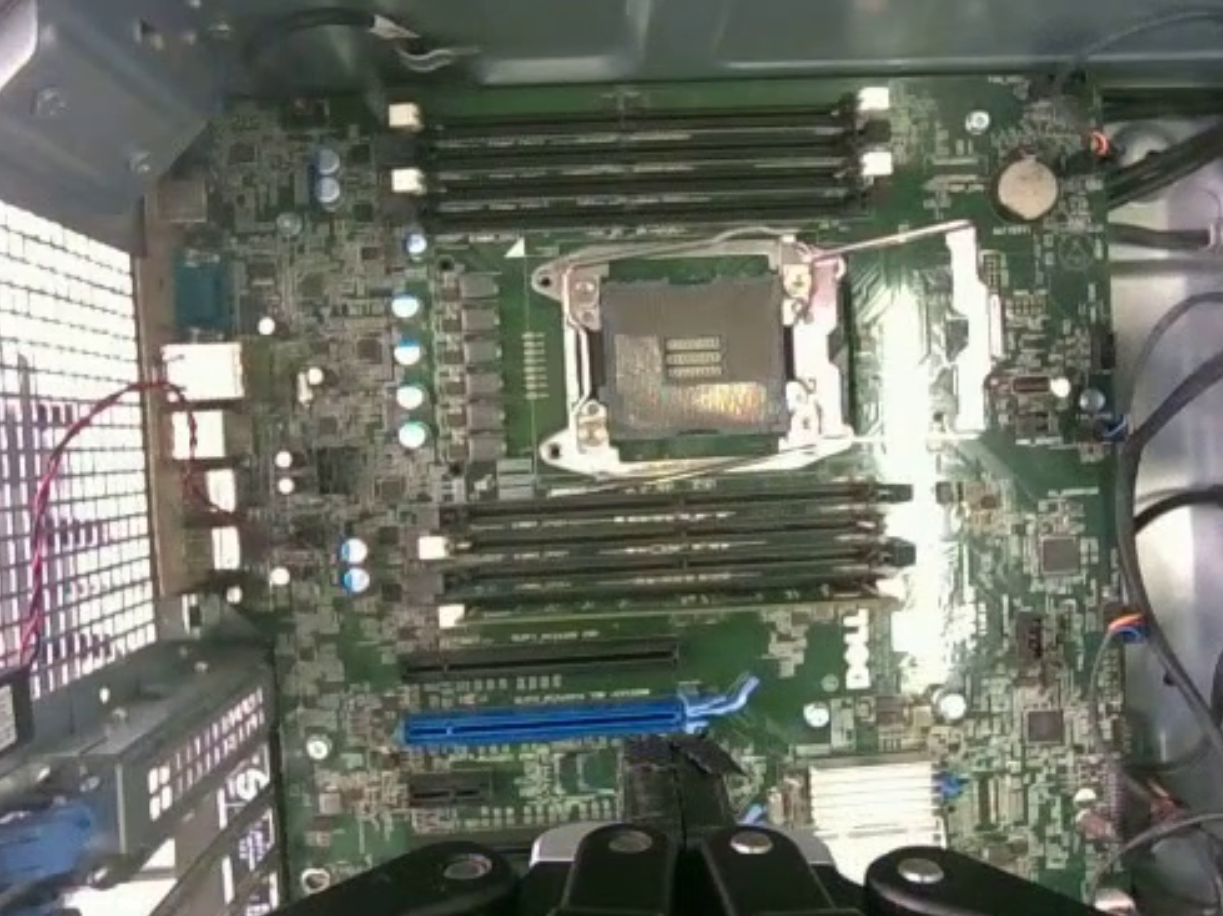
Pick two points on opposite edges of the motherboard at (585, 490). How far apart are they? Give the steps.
Actual size ≈ 28.6 cm
Endpoints: (236, 495), (1104, 484)
Size in pixels = sqrt((1104 - 236)^2 + (495 - 484)^2) = 868 px
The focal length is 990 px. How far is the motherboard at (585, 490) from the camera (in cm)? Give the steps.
Depth = focal length * actual size / size in pixels = 990 * 28.6 / 868 = 32.6 cm
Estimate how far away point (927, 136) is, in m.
0.325
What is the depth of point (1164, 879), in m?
0.335
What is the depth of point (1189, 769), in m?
0.336
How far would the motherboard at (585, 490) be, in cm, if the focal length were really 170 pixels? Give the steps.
Depth = focal length * actual size / size in pixels = 170 * 28.6 / 868 = 5.6 cm
